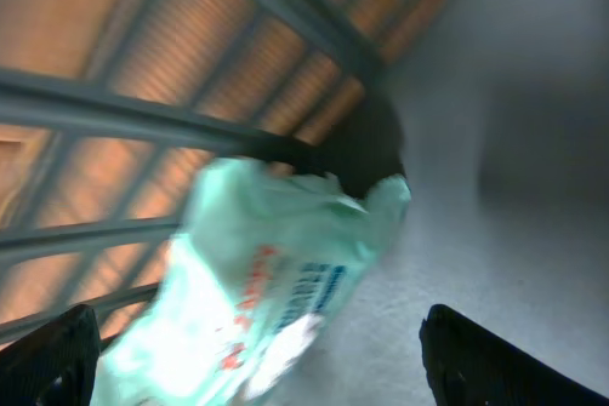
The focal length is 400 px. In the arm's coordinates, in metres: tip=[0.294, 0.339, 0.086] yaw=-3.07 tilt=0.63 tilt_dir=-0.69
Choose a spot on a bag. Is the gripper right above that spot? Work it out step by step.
Bag: pixel (279, 241)
Going straight down, the gripper lands at: (278, 309)
Offset right in the image ~ 0.000 m
Offset up in the image ~ 0.019 m
Image right, in the arm's axes = (cos(yaw), sin(yaw)) = (cos(-3.07), sin(-3.07)) = (-0.997, -0.072)
Image up, in the arm's axes = (-sin(yaw), cos(yaw)) = (0.072, -0.997)
Move = offset right * image right + offset up * image up = 0.000 * (-0.997, -0.072) + 0.019 * (0.072, -0.997) = (0.001, -0.019) m
Goal = tip + move = (0.294, 0.339) + (0.001, -0.019) = (0.295, 0.320) m
Distance to move = sqrt(0.001**2 + (-0.019)**2) = 0.019 m
Lined up (within 0.02 m)? 0.019 < 0.02, so yes
